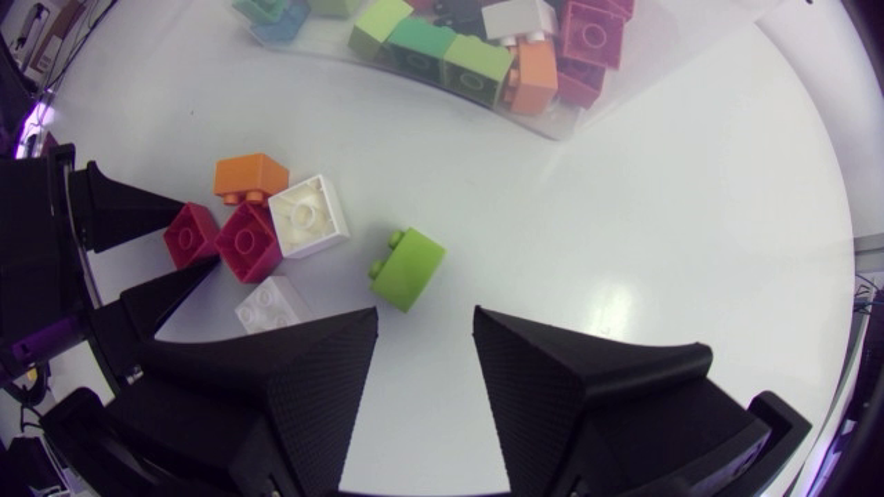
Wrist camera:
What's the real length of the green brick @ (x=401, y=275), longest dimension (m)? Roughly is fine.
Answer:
close to 0.03 meters
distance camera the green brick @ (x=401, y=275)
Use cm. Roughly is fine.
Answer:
It's about 13 centimeters away.
